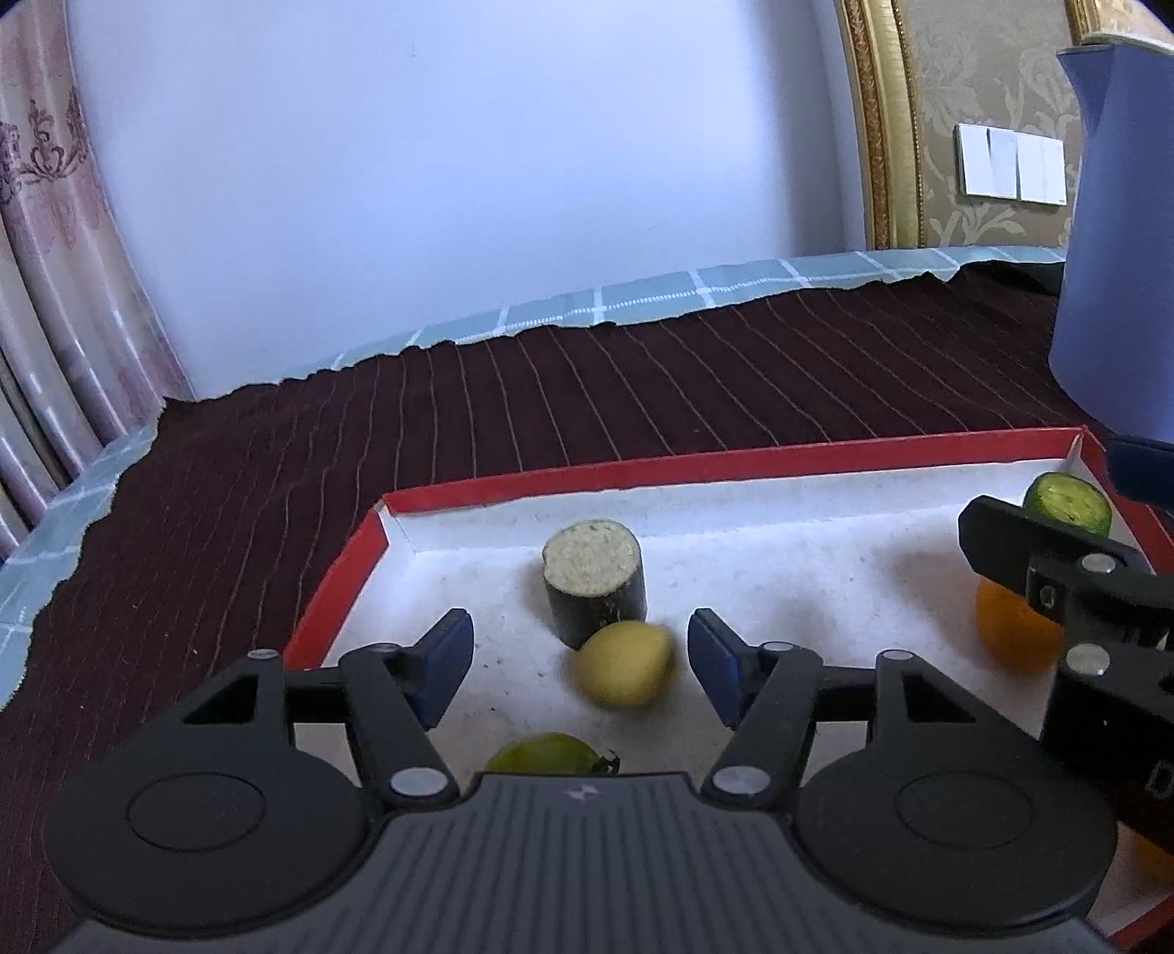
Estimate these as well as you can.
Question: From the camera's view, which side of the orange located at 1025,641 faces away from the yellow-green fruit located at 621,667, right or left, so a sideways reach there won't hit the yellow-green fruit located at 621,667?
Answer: right

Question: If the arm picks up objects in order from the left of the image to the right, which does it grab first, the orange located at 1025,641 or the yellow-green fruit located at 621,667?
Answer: the yellow-green fruit

